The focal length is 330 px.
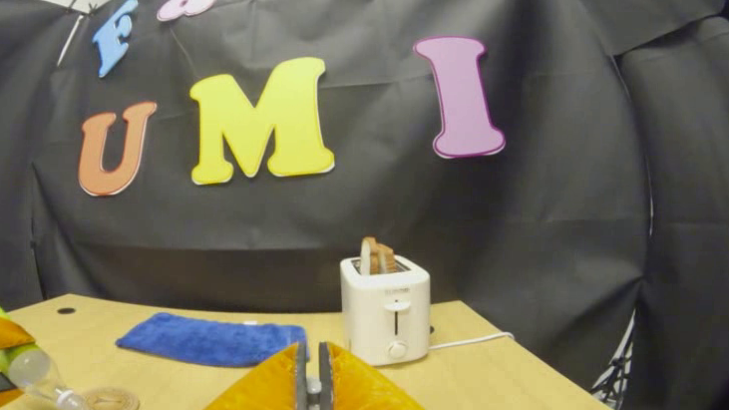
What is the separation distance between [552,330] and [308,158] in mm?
734

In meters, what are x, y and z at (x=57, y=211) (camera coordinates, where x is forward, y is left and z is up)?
(0.727, 0.996, -0.003)

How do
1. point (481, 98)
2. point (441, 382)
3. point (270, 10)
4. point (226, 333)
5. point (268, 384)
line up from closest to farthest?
point (268, 384), point (441, 382), point (226, 333), point (481, 98), point (270, 10)

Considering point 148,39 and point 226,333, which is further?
point 148,39

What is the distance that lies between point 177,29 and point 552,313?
135.1 cm

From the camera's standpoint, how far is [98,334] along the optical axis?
49.0 cm

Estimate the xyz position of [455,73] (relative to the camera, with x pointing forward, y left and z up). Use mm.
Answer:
(653, -208, 325)

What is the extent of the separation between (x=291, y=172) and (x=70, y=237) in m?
0.799

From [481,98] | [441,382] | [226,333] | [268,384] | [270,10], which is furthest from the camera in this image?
[270,10]

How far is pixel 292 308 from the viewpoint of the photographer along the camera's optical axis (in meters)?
0.737

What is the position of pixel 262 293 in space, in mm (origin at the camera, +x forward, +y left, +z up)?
(729, 237, -239)

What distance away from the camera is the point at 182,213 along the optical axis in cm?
71.7

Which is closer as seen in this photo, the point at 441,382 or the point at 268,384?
the point at 268,384

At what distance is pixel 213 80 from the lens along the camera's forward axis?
72.7cm

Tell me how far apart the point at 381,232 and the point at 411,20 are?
0.576 meters

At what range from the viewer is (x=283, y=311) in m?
0.741

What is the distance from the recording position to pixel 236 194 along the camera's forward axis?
2.338 ft

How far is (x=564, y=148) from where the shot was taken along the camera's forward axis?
630mm

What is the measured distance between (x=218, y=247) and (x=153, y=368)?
36.9cm

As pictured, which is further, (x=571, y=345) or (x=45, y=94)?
(x=45, y=94)

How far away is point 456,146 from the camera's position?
65.6cm

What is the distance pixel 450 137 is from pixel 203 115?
584 mm

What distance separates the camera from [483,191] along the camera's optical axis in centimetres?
66.6
